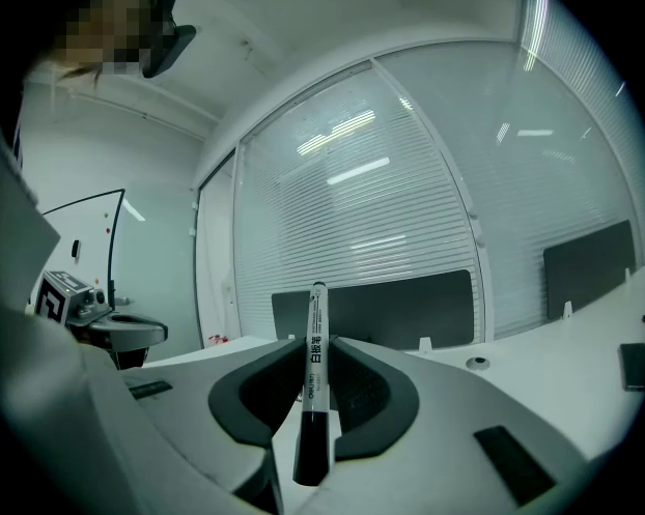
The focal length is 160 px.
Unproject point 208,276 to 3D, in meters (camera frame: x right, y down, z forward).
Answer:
(-1.158, 0.190, 1.380)

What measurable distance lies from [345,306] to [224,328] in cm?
154.7

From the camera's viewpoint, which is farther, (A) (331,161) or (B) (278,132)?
(B) (278,132)

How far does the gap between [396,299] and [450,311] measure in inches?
6.79

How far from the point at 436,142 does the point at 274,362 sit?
2.531 ft

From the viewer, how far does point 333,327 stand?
0.563 meters

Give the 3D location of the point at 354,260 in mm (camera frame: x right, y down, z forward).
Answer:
(121, 12, 592)

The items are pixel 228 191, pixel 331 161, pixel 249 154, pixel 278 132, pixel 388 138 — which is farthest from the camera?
pixel 228 191

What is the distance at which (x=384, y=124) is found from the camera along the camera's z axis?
552 millimetres

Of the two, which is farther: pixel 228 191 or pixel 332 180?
pixel 228 191

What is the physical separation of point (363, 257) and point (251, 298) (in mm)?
687

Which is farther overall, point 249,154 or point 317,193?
point 249,154

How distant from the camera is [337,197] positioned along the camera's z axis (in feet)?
2.117

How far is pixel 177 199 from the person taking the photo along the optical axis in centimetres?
136.1

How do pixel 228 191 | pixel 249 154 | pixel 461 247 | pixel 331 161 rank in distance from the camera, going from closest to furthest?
1. pixel 461 247
2. pixel 331 161
3. pixel 249 154
4. pixel 228 191

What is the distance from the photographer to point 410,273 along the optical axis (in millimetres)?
488

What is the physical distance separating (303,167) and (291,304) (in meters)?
0.690

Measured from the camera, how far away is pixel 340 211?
2.080 ft

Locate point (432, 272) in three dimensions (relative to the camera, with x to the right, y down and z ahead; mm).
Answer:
(361, 47, 451)

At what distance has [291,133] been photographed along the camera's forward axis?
2.739ft

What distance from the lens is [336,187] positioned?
65.1cm

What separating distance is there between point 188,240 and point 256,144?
49.91 inches

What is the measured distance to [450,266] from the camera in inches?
16.67
